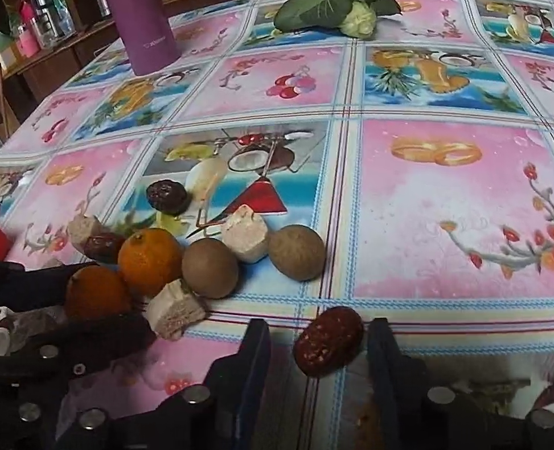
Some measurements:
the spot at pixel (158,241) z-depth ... 5.9 in
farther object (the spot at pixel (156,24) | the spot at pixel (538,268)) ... the spot at pixel (156,24)
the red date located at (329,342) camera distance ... 4.4 in
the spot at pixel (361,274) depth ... 5.7 in
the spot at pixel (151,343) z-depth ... 5.6 in
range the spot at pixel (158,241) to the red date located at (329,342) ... 3.4 in
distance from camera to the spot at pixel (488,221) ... 5.8 in
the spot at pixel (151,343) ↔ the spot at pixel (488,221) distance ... 6.6 in
